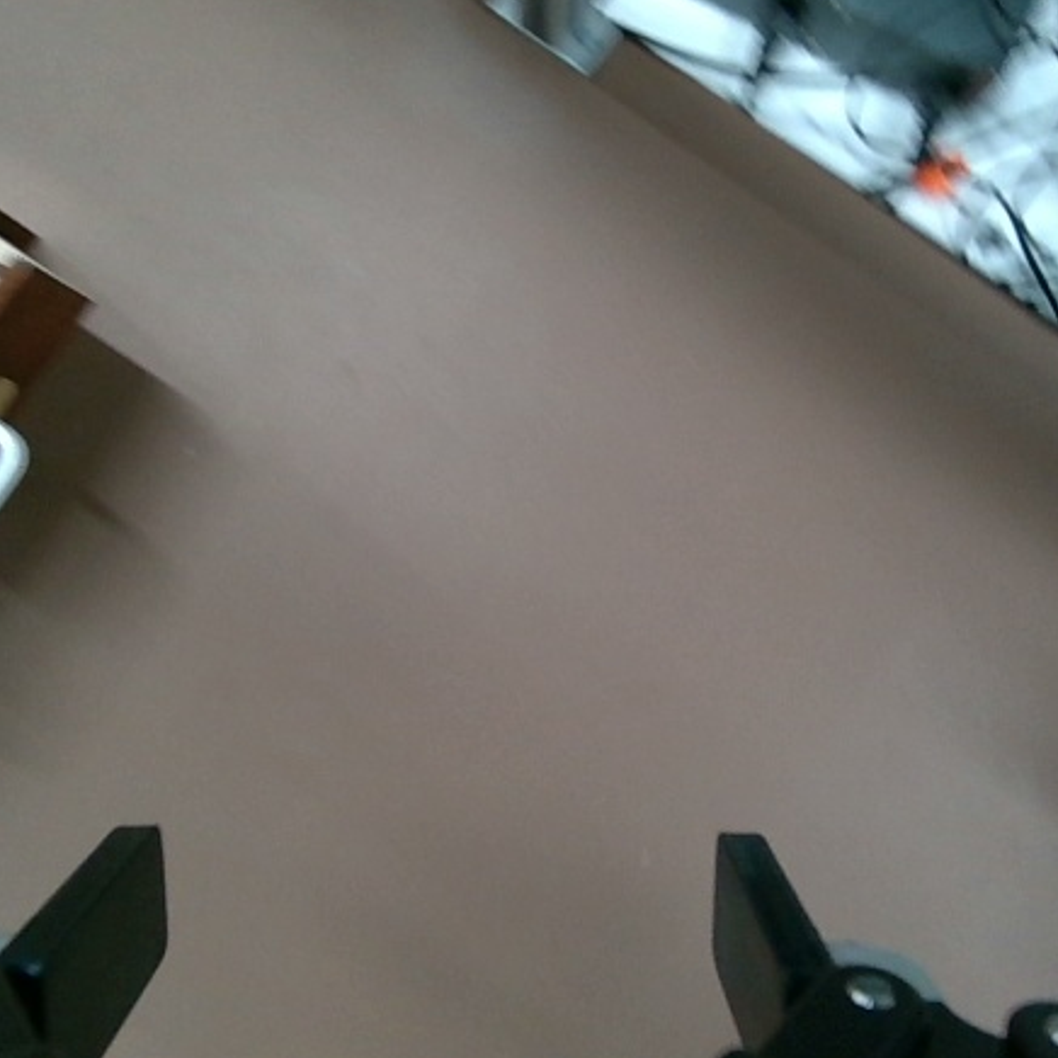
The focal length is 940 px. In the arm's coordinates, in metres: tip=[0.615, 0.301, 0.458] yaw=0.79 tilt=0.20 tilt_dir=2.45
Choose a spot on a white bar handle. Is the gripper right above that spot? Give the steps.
White bar handle: at (10, 457)
Going straight down, the gripper lands at: (502, 666)
Gap right in the image ≈ -0.250 m
Gap up in the image ≈ 0.120 m
Image right, in the arm's axes = (cos(yaw), sin(yaw)) = (cos(0.79), sin(0.79)) = (0.704, 0.710)
Image up, in the arm's axes = (-sin(yaw), cos(yaw)) = (-0.710, 0.704)
Move = gap right · image right + gap up · image up = -0.250 · (0.704, 0.710) + 0.120 · (-0.710, 0.704) = (-0.261, -0.093) m
Target = tip + move = (0.615, 0.301) + (-0.261, -0.093) = (0.354, 0.208) m
Length of the move = √((-0.261)² + (-0.093)²) = 0.277 m
Lined up (within 0.02 m)? 0.277 ≥ 0.02, so no
